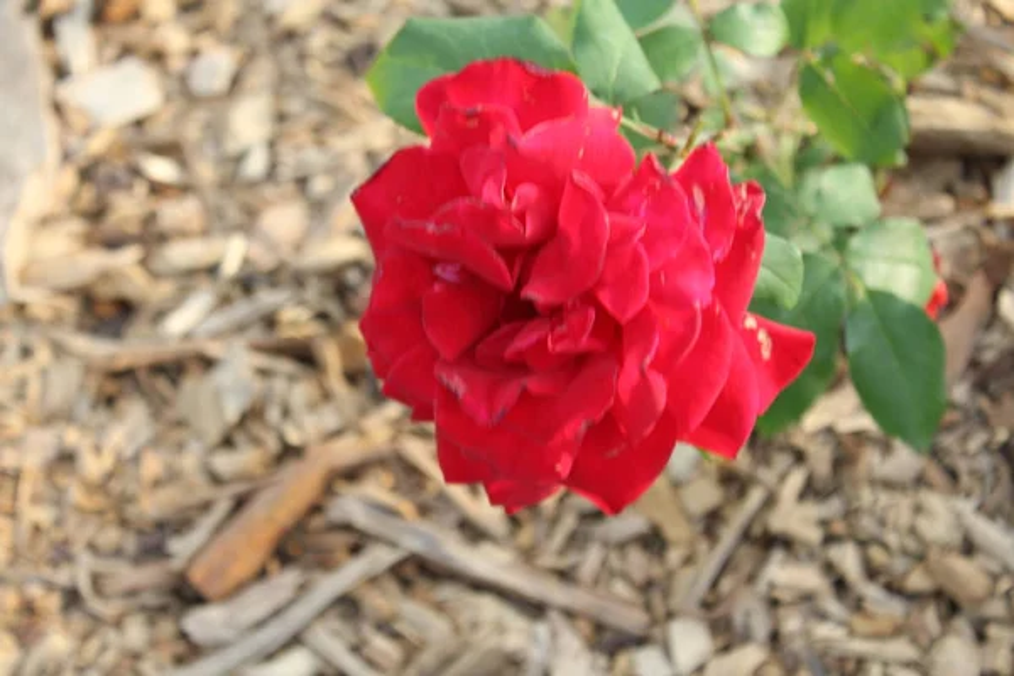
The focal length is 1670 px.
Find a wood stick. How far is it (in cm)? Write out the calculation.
Position in the image: (489, 566)
Endpoints: (330, 506), (648, 627)
Apparent size = sqrt((648 - 330)^2 + (627 - 506)^2) = 340 px
Actual size: about 9.1 cm
Distance from the camera = focal length * actual size / apparent size = 1670 * 9.1 / 340 = 44.7 cm
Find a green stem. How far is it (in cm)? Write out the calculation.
Position in the image: (651, 132)
Endpoints: (621, 119), (678, 144)
Apparent size = sqrt((678 - 621)^2 + (144 - 119)^2) = 62 px
Actual size: about 1.2 cm
Distance from the camera = focal length * actual size / apparent size = 1670 * 1.2 / 62 = 32.3 cm
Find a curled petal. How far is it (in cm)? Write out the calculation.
Position in the image: (504, 92)
Endpoints: (416, 95), (587, 92)
Apparent size = sqrt((587 - 416)^2 + (95 - 92)^2) = 171 px
Actual size: about 3.1 cm
Distance from the camera = focal length * actual size / apparent size = 1670 * 3.1 / 171 = 30.3 cm
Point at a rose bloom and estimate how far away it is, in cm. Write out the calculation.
Position in the image: (563, 293)
Endpoints: (418, 97), (722, 455)
Apparent size = sqrt((722 - 418)^2 + (455 - 97)^2) = 470 px
Actual size: about 8.3 cm
Distance from the camera = focal length * actual size / apparent size = 1670 * 8.3 / 470 = 29.5 cm
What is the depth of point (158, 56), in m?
0.552
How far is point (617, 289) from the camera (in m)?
0.286
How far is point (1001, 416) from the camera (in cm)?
44.6
